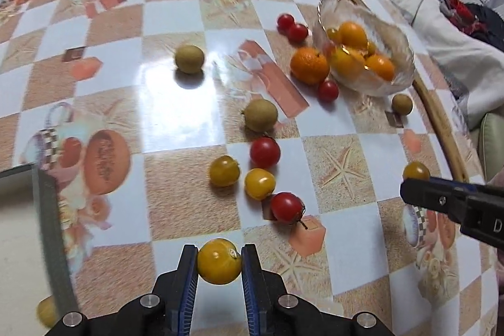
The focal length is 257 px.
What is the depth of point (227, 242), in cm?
11.5
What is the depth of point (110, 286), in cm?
15.8
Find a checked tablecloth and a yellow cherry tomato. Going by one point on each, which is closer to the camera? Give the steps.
Checked tablecloth: at (176, 193), depth ~ 18.0 cm
Yellow cherry tomato: at (218, 261), depth ~ 10.7 cm
Depths: 10.7 < 18.0
Closer: yellow cherry tomato
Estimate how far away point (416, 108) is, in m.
0.237
